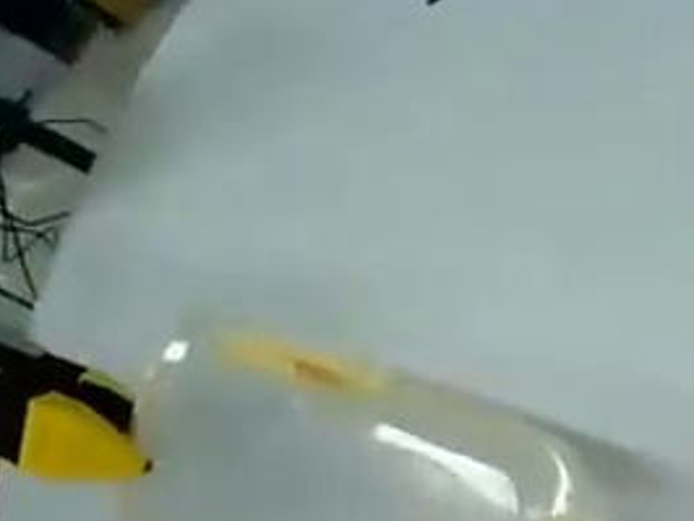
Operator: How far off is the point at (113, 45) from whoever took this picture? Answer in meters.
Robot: Approximately 4.513 m.
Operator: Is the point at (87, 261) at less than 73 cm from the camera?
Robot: yes
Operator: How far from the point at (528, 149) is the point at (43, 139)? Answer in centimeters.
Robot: It's about 79.4 cm.
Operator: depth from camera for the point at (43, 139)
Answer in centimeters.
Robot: About 77.4 cm from the camera.
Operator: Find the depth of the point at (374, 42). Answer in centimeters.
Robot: 35.5 cm.
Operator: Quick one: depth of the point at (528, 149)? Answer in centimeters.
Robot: That's 23.7 cm.
